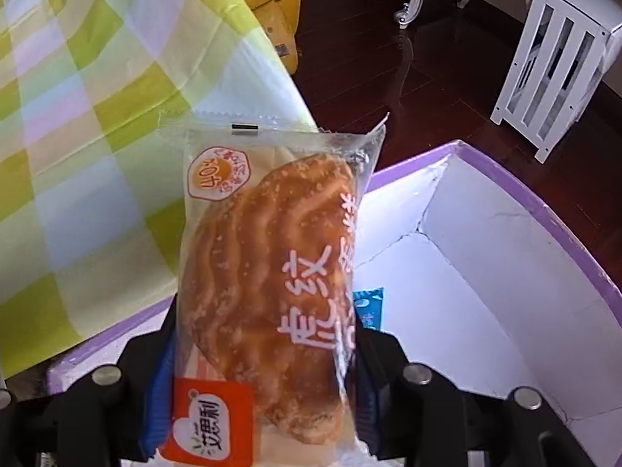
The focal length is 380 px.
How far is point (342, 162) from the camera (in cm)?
10.8
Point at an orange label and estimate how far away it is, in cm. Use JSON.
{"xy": [211, 412], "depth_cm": 8.2}
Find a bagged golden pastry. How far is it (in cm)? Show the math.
Pixel: (266, 260)
Edges: (178, 299), (352, 303)
Apparent size = √((352 − 178)² + (303 − 299)²) = 174 px
Physical size ≈ 4.5 cm
Depth = focal length × physical size ÷ apparent size = 380 × 4.5 ÷ 174 = 9.8 cm
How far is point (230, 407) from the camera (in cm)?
8.2
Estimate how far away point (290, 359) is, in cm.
8.5
